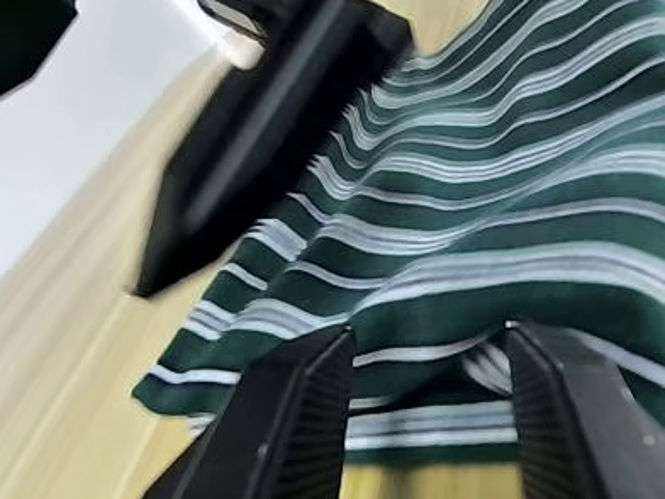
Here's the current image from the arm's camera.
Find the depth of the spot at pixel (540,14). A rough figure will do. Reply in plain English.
21 cm, roughly.

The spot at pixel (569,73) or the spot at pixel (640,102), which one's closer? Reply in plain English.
The spot at pixel (640,102) sits closer.

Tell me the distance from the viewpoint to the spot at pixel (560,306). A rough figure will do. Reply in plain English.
It's roughly 10 cm from the lens.

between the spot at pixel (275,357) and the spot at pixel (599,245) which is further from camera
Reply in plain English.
The farther one is the spot at pixel (599,245).

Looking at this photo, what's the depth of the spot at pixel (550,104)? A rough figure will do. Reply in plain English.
Maybe 17 cm.

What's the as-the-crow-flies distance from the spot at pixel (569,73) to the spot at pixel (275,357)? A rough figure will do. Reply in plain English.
About 16 cm, straight-line.

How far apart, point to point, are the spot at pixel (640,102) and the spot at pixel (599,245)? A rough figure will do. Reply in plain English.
Straight line: 7 cm.

